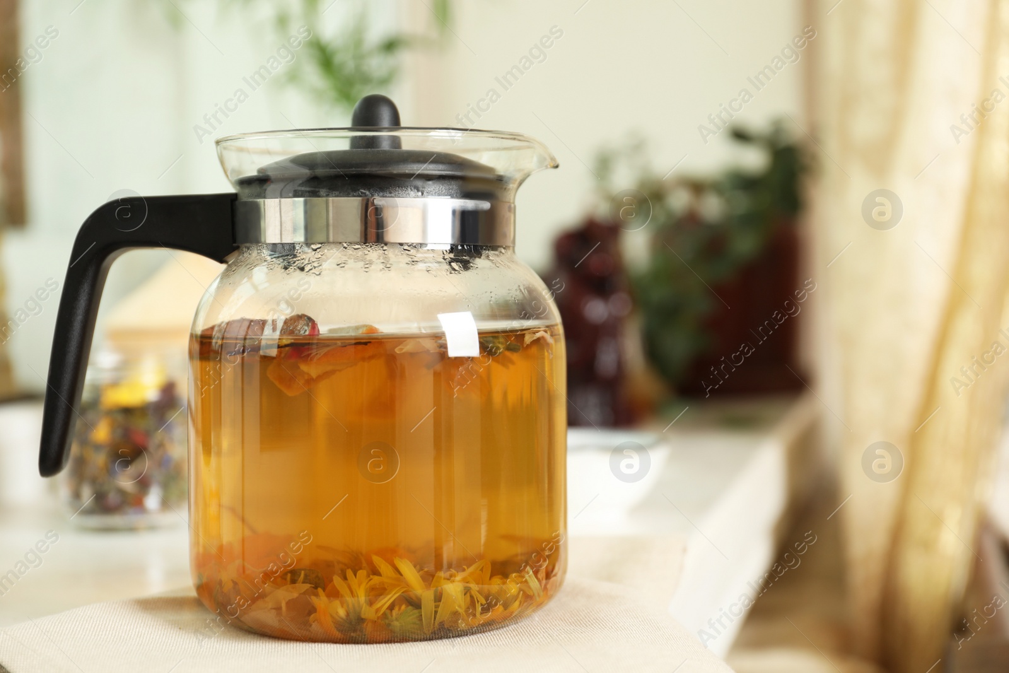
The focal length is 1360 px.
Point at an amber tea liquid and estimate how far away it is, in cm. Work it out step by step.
Location: (374, 480)
Edge pixels: (193, 480), (562, 480)
Size in the image = 562 - 193 = 369 px
True size ≈ 12.8 cm
Depth = focal length × true size / size in the image = 1360 × 12.8 / 369 = 47.2 cm
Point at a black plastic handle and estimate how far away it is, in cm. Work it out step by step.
Location: (89, 280)
Edge pixels: (38, 470), (178, 196)
Size in the image = √((178 - 38)² + (470 - 196)²) = 308 px
True size ≈ 11.6 cm
Depth = focal length × true size / size in the image = 1360 × 11.6 / 308 = 51.2 cm
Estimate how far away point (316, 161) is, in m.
0.474
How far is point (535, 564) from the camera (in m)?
0.498
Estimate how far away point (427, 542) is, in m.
0.468
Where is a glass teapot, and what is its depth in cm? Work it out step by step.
Location: (354, 381)
Edge pixels: (290, 131), (423, 636)
Size in the image = √((423 - 290)² + (636 - 131)²) = 522 px
True size ≈ 18.4 cm
Depth = focal length × true size / size in the image = 1360 × 18.4 / 522 = 47.9 cm
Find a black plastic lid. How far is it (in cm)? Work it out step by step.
Location: (374, 166)
Edge pixels: (235, 181), (502, 176)
Size in the image = √((502 - 235)² + (181 - 176)²) = 267 px
True size ≈ 9.4 cm
Depth = focal length × true size / size in the image = 1360 × 9.4 / 267 = 47.9 cm
